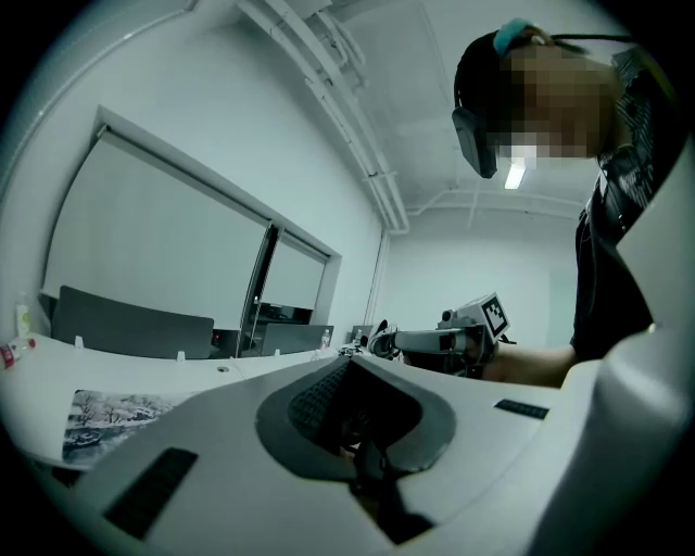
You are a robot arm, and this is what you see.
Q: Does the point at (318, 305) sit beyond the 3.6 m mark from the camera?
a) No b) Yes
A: a
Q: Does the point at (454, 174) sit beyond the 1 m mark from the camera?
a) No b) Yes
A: b
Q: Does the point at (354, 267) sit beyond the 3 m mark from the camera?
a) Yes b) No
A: b
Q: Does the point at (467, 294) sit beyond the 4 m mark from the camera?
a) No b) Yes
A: a
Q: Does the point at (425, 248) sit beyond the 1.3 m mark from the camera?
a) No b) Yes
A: b
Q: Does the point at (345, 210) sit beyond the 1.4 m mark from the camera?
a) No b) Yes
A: b
